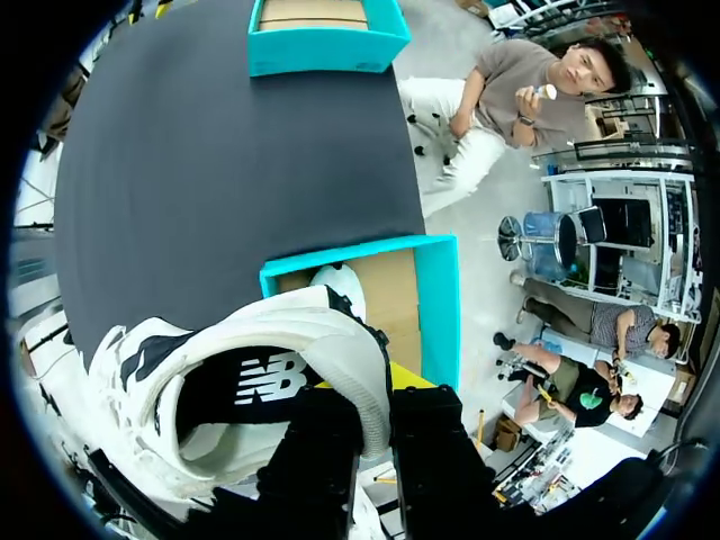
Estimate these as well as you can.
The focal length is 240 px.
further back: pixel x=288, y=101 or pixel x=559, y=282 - pixel x=559, y=282
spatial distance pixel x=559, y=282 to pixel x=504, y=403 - 1460mm
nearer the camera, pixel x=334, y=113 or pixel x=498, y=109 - pixel x=334, y=113
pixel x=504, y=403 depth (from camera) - 2118mm
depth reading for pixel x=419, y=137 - 1284mm
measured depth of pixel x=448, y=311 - 420mm
